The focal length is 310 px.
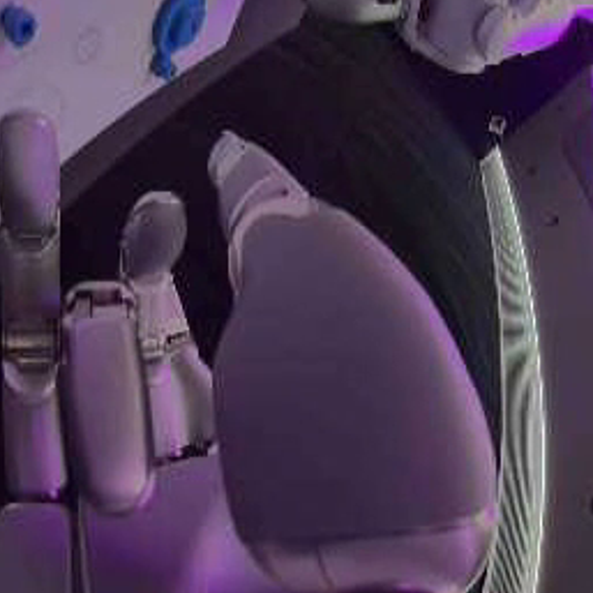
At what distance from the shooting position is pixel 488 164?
94.69 inches

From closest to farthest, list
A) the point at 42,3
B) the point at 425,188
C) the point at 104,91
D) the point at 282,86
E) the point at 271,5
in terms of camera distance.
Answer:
1. the point at 42,3
2. the point at 104,91
3. the point at 271,5
4. the point at 282,86
5. the point at 425,188

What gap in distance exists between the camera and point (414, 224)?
145.3 cm

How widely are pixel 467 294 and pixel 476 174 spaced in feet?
3.950

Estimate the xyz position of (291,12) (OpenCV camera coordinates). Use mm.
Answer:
(10, -483, 559)

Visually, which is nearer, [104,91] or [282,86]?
[104,91]

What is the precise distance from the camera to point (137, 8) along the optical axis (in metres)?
0.163

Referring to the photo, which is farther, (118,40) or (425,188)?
(425,188)

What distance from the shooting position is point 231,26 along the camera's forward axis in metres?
0.343

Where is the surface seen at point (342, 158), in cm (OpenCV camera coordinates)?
(20.9, -47.3, 129.5)

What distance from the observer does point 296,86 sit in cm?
128.0

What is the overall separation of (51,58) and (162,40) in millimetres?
109

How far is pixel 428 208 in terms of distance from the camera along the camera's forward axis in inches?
62.38

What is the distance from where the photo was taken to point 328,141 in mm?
1279

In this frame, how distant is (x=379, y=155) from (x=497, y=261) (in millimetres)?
1024

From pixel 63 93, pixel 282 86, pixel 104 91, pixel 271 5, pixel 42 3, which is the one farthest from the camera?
pixel 282 86

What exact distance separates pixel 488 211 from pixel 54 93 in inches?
103.78

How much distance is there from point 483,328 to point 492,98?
1803 mm

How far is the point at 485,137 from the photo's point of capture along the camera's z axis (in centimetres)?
232.8

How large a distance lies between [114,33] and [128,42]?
2.2 centimetres

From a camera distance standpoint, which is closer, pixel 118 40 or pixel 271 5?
pixel 118 40

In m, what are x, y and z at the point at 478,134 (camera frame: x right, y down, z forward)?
(1.602, -1.055, 2.323)

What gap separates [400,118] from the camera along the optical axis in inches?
69.78
